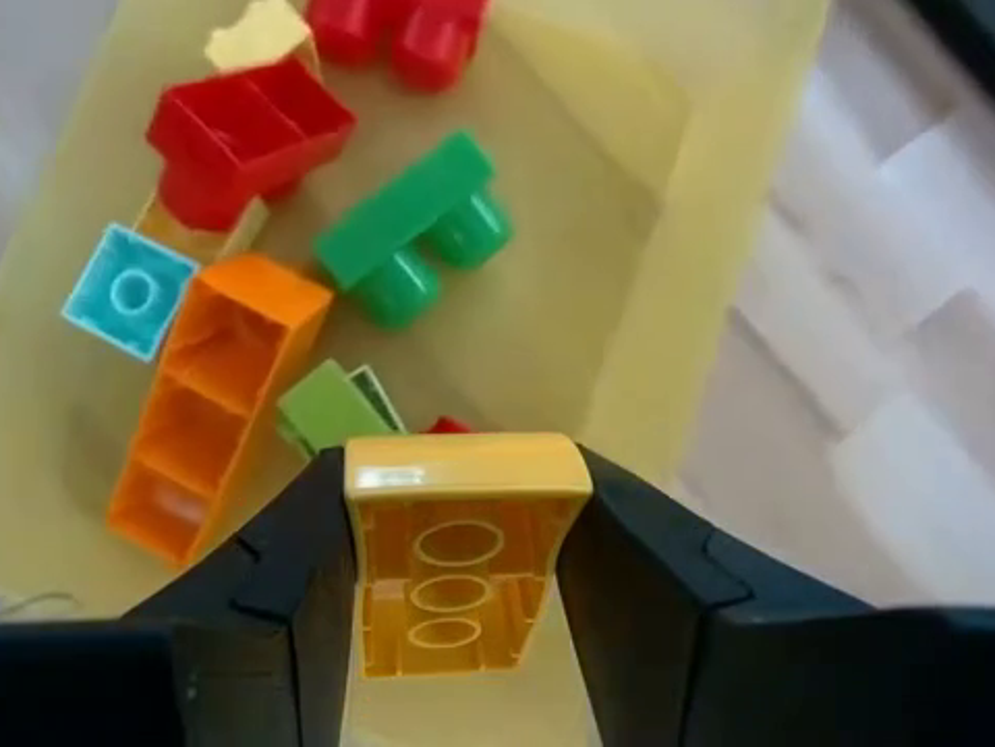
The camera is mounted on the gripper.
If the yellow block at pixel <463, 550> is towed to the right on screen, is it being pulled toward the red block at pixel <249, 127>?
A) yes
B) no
B) no
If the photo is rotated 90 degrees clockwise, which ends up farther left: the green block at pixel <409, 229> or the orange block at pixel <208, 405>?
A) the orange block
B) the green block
A) the orange block
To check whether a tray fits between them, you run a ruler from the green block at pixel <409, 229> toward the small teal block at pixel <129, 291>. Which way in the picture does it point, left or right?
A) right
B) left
B) left
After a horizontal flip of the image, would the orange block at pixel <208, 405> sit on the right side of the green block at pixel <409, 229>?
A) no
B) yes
B) yes
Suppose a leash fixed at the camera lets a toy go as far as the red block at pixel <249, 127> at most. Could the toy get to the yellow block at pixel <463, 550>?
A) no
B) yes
B) yes
